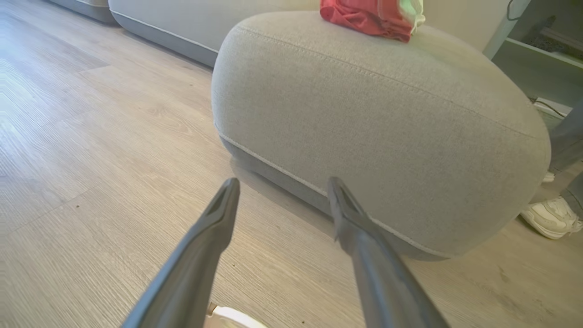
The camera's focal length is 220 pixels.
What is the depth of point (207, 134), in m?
0.69
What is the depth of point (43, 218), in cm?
40.0
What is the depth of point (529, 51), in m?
1.12
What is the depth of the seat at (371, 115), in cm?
33.9
